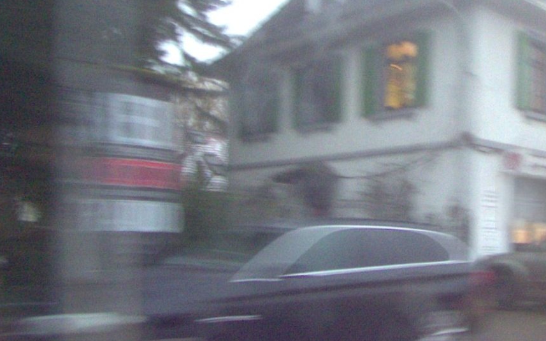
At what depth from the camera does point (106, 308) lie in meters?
4.51

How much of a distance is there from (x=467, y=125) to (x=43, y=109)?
913 centimetres

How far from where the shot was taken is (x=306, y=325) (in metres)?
5.22

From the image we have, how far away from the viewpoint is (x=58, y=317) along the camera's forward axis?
4382 mm

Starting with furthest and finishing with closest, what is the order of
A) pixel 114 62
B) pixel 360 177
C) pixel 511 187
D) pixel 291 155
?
pixel 291 155, pixel 360 177, pixel 511 187, pixel 114 62

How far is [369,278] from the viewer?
18.5ft

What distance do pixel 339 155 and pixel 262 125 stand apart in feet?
14.7

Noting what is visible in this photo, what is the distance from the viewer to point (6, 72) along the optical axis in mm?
6296

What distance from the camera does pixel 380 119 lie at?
15.5 m

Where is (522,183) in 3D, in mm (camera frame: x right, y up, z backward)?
(5721, -260, -14005)

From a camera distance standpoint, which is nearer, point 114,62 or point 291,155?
point 114,62

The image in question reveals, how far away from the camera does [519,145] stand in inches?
547

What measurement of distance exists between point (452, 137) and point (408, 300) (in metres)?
8.28

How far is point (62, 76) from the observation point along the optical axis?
6281 millimetres

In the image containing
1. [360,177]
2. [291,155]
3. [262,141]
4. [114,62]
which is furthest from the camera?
[262,141]

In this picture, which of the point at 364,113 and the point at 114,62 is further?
the point at 364,113

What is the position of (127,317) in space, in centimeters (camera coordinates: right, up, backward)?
(-102, -100, -453)

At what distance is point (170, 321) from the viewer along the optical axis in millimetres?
4670

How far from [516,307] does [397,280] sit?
572cm

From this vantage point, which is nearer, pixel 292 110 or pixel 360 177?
pixel 360 177

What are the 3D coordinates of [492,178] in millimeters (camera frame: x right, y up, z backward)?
(4793, -154, -13384)

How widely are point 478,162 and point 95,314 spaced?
1075 centimetres

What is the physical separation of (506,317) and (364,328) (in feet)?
15.1
